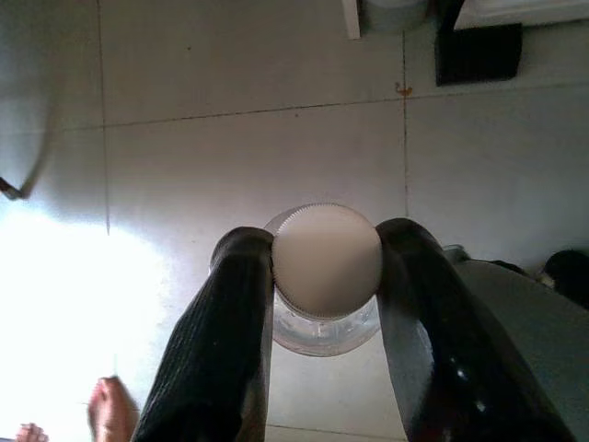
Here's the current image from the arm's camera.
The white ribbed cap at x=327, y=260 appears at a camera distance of 9 cm.
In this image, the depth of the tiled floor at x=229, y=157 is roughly 68 cm.
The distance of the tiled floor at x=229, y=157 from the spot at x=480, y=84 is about 43 cm.
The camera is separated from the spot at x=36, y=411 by 82 cm.
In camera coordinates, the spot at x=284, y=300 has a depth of 9 cm.
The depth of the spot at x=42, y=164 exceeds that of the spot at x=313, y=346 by 68 cm.
